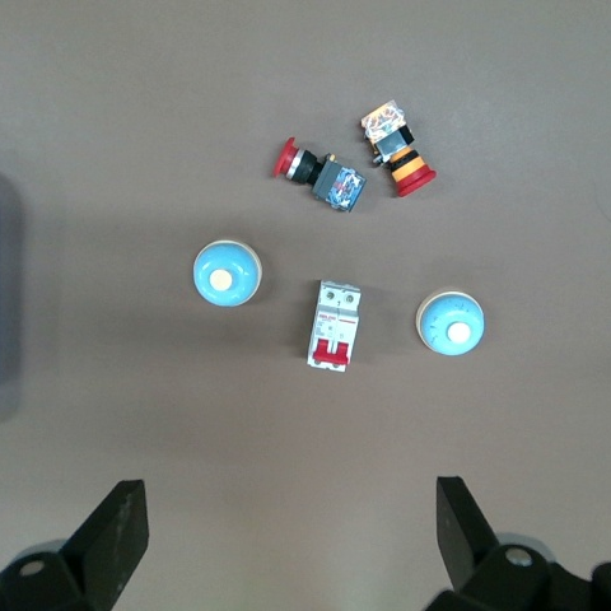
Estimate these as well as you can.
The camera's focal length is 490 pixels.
Looking at this picture, how long is the white breaker at (x=336, y=318)? I need it in cm. A rough figure will do.
8 cm
